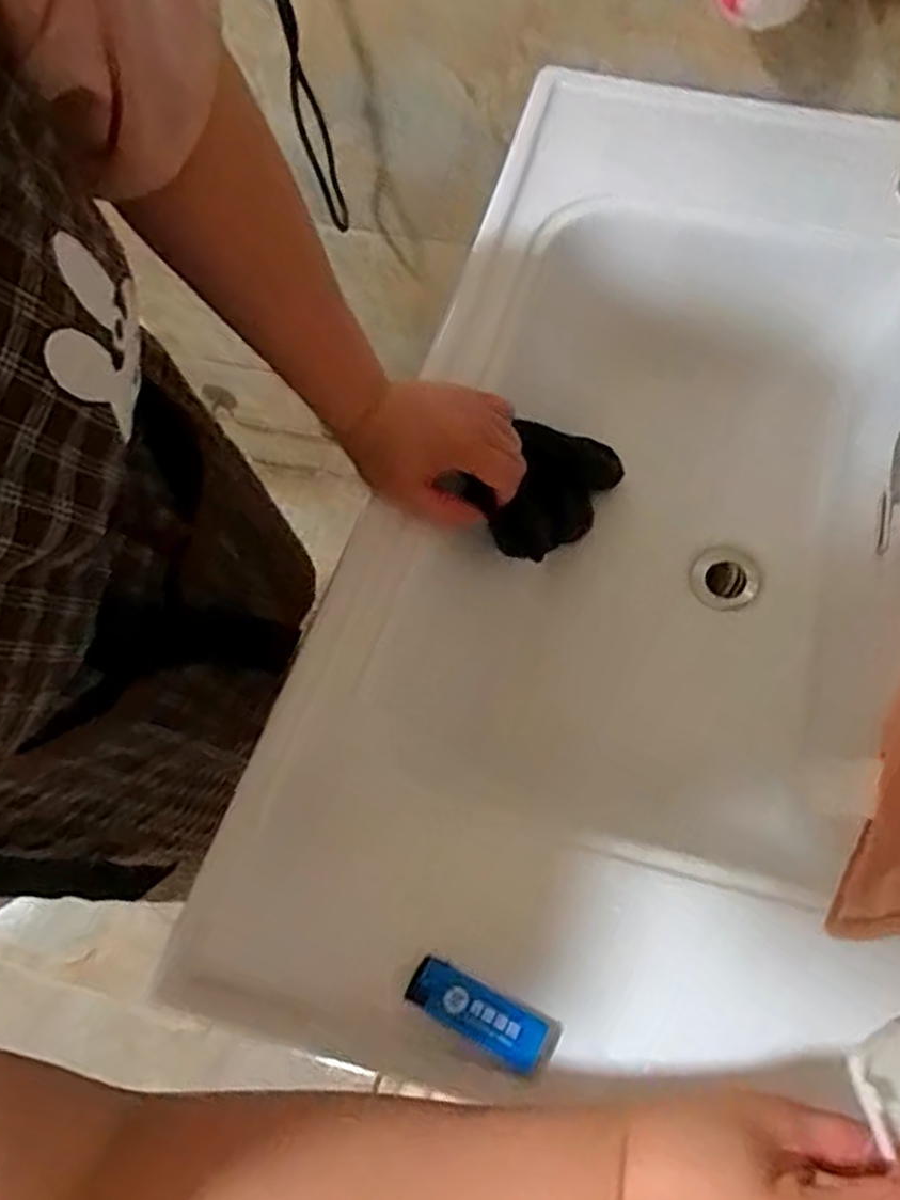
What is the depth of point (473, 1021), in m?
0.387
